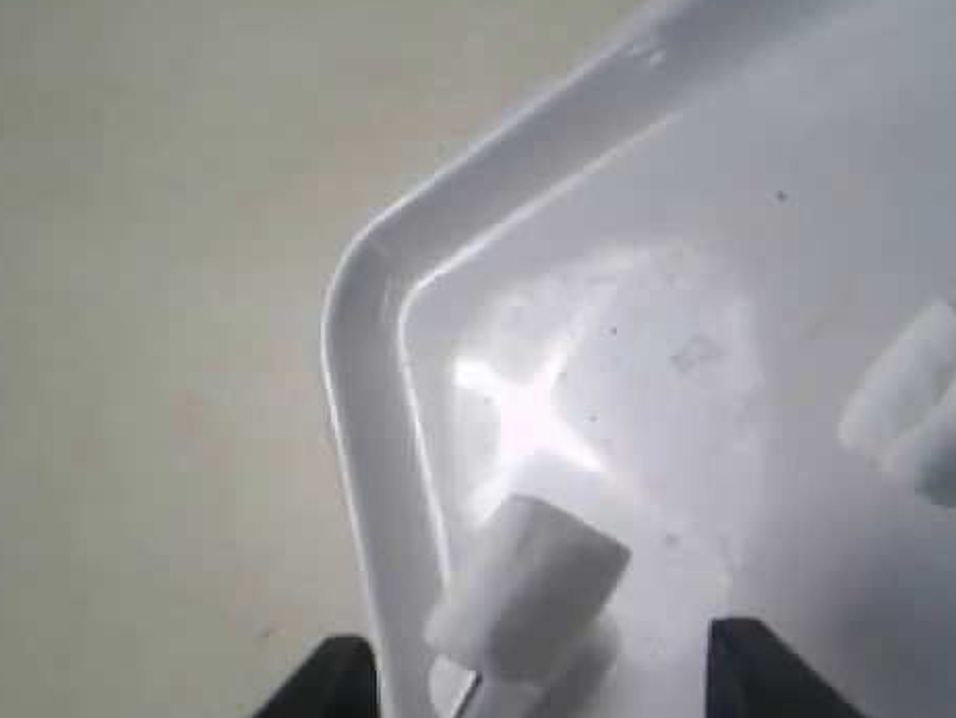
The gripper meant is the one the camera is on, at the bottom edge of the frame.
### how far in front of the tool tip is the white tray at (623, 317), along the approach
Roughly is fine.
Close to 9 centimeters.

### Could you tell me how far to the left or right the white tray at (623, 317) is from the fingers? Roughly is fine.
It comes to 2 centimeters to the right.

